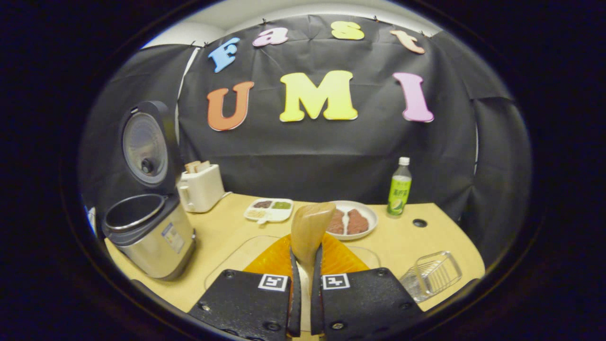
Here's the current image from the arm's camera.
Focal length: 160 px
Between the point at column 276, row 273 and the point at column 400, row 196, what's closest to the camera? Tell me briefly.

The point at column 276, row 273.

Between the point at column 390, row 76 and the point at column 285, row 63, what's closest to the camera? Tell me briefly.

The point at column 390, row 76.

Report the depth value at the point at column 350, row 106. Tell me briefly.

61.0 centimeters.

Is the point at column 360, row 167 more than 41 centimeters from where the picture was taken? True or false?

true

